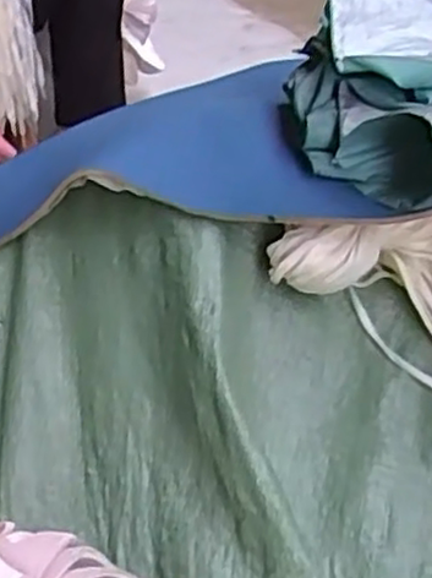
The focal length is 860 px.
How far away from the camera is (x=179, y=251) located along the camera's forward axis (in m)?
0.81

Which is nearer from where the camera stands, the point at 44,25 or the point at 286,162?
the point at 286,162

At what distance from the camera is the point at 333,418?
2.627 feet

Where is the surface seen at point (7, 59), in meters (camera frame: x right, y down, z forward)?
(-0.285, -0.315, 1.166)

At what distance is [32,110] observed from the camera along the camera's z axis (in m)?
1.24

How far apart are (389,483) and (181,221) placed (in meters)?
0.31

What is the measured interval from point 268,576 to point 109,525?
0.16m

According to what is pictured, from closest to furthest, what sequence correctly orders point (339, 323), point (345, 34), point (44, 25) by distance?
point (345, 34) → point (339, 323) → point (44, 25)

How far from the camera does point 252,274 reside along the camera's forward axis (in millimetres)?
822

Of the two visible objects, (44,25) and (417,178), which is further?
(44,25)

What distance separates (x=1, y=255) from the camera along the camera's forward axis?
894 millimetres

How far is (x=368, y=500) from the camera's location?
759 millimetres

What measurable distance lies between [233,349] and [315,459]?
12.7 centimetres

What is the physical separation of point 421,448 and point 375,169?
0.26 metres

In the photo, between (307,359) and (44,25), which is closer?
(307,359)

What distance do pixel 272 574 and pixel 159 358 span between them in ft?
0.72

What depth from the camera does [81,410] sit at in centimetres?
82.8

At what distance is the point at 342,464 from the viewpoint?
0.78m

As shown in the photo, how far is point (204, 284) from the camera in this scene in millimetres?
782

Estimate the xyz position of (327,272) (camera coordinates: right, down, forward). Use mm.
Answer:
(99, -15, 763)

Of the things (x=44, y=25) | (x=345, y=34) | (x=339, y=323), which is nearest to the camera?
(x=345, y=34)

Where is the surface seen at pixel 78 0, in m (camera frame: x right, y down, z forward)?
(-0.197, -0.415, 1.219)

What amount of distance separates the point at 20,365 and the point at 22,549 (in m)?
0.21
